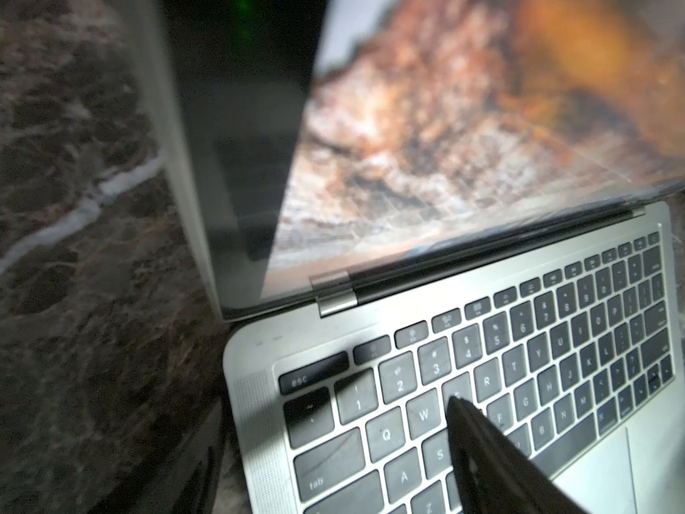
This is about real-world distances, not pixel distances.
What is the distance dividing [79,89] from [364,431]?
14.2 centimetres

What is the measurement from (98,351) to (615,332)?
0.873 ft

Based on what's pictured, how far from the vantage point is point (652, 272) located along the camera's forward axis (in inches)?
8.24

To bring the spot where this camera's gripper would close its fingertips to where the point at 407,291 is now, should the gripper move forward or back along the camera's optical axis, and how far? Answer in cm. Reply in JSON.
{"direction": "forward", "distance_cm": 2.6}

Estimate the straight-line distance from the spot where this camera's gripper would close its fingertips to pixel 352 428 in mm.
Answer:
20

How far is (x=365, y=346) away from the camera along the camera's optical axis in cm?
11.4

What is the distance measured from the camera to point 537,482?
6.5 centimetres

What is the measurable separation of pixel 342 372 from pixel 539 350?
0.375ft

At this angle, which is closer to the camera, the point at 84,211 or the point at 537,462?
the point at 84,211

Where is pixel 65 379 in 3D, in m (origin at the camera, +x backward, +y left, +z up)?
(-0.080, 0.079, -0.033)

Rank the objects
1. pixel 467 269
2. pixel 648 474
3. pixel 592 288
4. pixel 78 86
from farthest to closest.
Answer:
pixel 648 474 > pixel 592 288 > pixel 467 269 > pixel 78 86

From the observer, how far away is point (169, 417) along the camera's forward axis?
0.299 ft

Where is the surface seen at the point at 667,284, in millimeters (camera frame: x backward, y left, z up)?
(-219, -239, -19)

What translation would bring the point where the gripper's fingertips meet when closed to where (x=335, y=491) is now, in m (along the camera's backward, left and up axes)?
(-0.011, 0.000, -0.032)

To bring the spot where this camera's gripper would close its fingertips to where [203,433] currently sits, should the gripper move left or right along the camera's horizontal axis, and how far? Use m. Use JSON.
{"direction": "left", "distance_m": 0.036}

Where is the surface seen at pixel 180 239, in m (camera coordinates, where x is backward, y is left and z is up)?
(-0.092, 0.053, 0.005)

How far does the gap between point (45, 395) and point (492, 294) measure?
0.554 ft

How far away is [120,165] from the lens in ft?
0.279

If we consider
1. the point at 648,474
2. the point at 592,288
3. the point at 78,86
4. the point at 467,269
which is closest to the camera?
the point at 78,86

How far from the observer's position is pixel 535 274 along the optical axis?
0.156m

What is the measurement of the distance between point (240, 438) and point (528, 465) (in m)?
0.081

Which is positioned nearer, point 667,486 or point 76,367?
point 76,367

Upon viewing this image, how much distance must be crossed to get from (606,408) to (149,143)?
0.271 meters

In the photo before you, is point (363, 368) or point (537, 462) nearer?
point (363, 368)

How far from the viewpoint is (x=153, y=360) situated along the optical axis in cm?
8.9

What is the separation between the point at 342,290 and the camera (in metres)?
0.112

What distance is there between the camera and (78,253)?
8.1 cm
